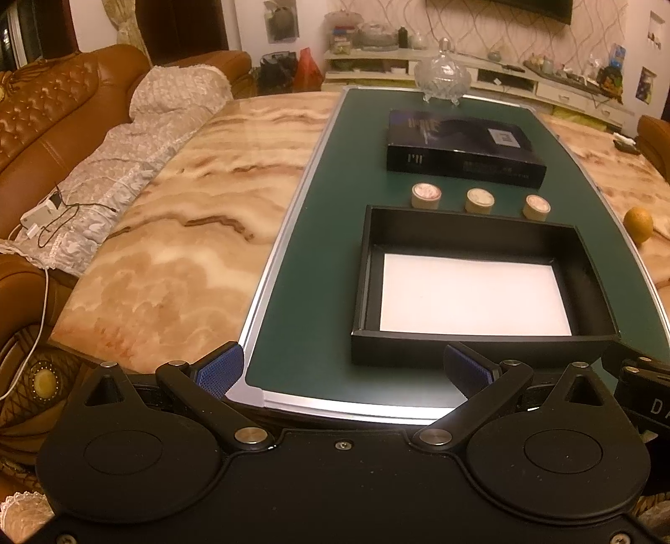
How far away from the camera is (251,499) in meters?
0.042

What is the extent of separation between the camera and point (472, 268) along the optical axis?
1.125 feet

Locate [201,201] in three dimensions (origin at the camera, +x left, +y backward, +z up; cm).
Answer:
(23.7, -47.9, 11.3)

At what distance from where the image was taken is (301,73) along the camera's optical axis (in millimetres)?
1798

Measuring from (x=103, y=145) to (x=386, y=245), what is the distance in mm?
1357

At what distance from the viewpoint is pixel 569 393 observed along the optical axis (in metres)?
0.071

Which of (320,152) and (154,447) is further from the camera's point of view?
(320,152)

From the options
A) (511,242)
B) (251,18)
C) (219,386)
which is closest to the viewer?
(219,386)

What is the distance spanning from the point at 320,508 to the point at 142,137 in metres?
1.296

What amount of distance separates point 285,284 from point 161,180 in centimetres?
42.0

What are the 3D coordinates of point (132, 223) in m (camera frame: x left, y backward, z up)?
(0.370, -0.460, 0.081)

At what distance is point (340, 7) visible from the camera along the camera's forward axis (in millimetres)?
1593

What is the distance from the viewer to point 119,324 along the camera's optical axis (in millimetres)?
326

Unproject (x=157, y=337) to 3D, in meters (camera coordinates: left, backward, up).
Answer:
(0.216, -0.314, -0.079)

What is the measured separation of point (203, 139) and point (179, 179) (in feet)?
0.603

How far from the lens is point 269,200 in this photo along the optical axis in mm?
465

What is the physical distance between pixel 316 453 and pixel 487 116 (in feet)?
2.679

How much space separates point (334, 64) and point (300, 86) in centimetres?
27.9

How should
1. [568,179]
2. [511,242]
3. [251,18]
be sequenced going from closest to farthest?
[511,242] < [568,179] < [251,18]

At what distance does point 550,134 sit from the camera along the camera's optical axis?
605mm

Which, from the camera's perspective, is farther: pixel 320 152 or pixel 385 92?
pixel 385 92

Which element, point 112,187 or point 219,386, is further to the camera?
point 112,187

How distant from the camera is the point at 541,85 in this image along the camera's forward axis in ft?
4.970
